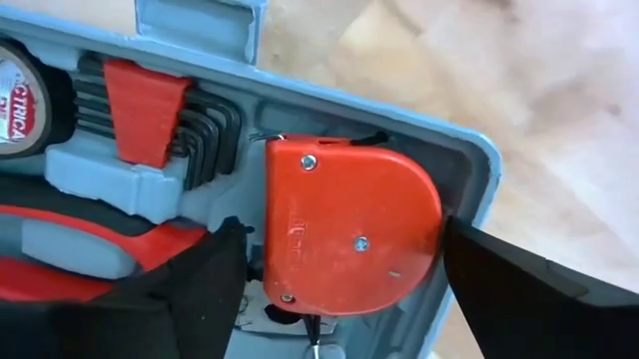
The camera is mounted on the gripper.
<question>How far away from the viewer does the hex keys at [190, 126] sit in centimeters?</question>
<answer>10.8 cm.</answer>
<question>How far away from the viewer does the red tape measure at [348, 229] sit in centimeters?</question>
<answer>9.8 cm.</answer>
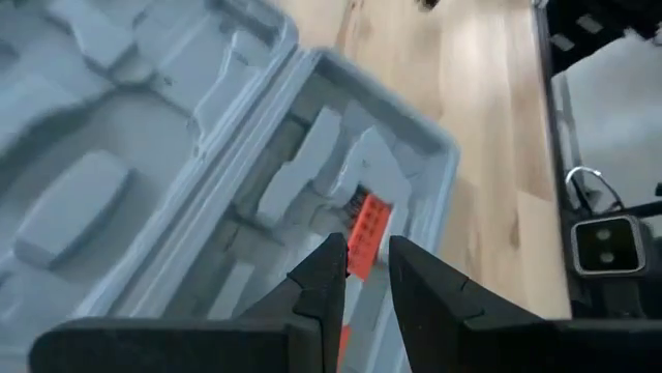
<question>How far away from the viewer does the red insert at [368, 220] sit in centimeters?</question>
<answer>19.0 cm.</answer>
